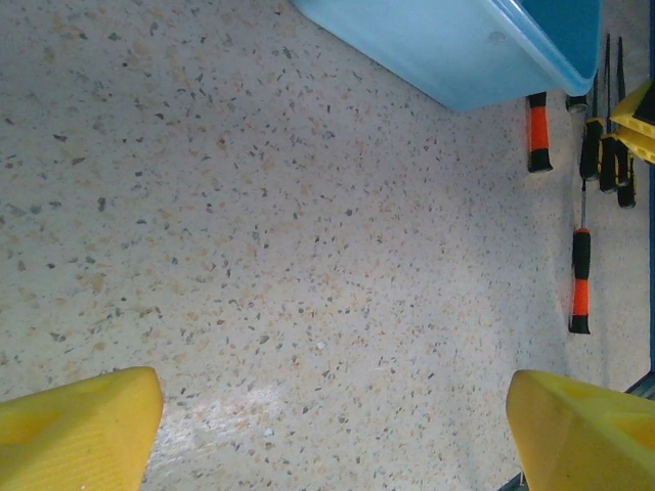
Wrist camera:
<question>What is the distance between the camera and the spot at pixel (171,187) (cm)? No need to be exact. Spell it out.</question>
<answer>Fourteen centimetres</answer>
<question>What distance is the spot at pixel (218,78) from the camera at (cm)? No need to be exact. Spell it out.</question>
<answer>Fifteen centimetres</answer>
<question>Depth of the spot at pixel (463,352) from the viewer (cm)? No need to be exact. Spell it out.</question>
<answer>Twenty-five centimetres</answer>
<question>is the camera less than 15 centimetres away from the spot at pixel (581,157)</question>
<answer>No</answer>
